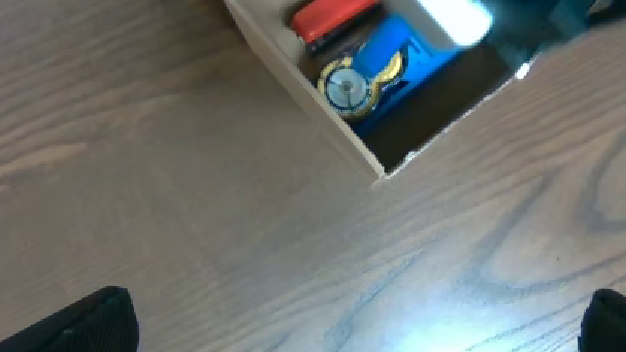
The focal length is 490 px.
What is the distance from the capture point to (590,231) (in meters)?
0.33

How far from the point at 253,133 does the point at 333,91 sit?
0.07 meters

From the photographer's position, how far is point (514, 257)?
334mm

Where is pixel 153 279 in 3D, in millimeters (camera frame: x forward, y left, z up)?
(347, 109, -70)

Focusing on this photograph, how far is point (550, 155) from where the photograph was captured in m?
0.34

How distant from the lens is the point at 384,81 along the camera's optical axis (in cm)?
30.8

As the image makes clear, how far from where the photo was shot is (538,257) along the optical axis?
0.33m

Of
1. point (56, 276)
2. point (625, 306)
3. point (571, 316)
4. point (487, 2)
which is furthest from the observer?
point (56, 276)

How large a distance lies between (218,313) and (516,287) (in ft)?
0.68

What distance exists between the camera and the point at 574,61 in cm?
34.2

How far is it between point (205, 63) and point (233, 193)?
97 millimetres

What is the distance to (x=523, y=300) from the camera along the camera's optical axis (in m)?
0.33

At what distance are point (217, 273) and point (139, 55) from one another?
167 mm

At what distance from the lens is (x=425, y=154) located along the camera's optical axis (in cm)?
34.3

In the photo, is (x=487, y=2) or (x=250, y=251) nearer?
(x=487, y=2)

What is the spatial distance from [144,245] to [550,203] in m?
0.29

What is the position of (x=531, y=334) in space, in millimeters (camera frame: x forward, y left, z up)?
(329, -151, -110)

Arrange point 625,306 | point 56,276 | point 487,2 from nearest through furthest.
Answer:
1. point 625,306
2. point 487,2
3. point 56,276

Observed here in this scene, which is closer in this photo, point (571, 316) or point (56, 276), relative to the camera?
point (571, 316)

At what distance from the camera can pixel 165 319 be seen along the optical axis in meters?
0.34

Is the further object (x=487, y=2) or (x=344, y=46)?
(x=344, y=46)

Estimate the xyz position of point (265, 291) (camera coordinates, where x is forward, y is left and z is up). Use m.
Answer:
(0.342, 0.032, -0.079)

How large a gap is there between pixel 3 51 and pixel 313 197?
0.822ft
